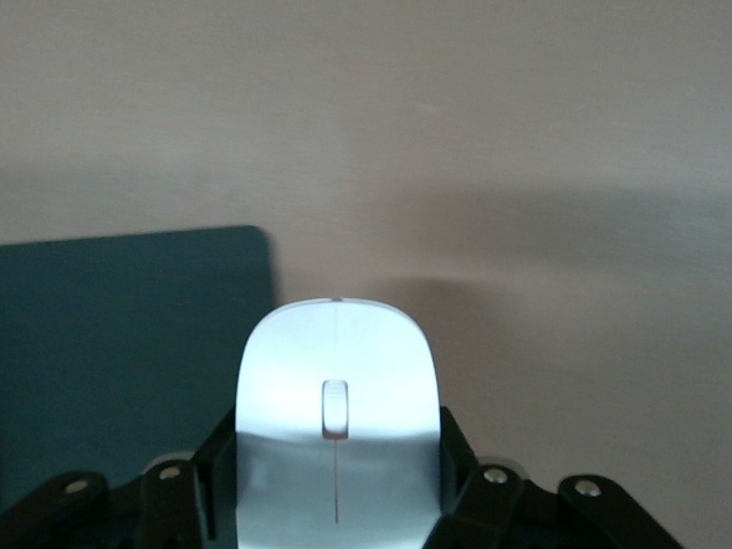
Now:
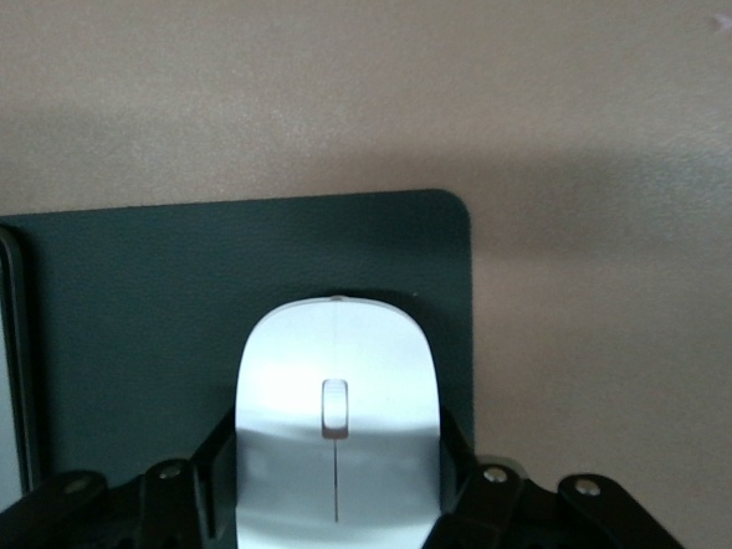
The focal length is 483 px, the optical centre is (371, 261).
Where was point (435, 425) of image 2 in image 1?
moved
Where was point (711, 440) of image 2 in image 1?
[452, 403]
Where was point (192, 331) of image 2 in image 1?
[79, 328]
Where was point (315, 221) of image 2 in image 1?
[159, 248]
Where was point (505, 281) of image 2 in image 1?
[292, 288]
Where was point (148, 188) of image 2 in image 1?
[47, 228]
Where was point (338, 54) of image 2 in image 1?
[169, 134]
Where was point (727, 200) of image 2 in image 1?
[440, 227]
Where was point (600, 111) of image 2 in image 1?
[346, 168]
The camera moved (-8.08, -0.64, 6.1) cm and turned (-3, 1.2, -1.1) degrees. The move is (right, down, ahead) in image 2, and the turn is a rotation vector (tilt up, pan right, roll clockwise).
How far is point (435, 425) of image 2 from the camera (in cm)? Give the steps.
Same point in image 1: it moved, so can't triangulate
Estimated depth ≈ 12.9 cm
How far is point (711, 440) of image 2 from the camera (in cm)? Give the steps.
Same point in image 1: (452, 403)
Lens distortion: small
Without the rotation = (452, 403) rotated by (3, -1.2, 1.1) degrees = (438, 377)
Shift in x = 438 − 711 = -273 px
Pixels from centre = 438 − 371 = 67 px
Depth = (focal length × move right − pixels from centre × move ahead) ÷ shift = (483 × (-8.08) − 67 × 6.1) ÷ (-273) = (-3902.64 − 408.7) ÷ (-273) = -4311.34 ÷ (-273) = 15.8 cm
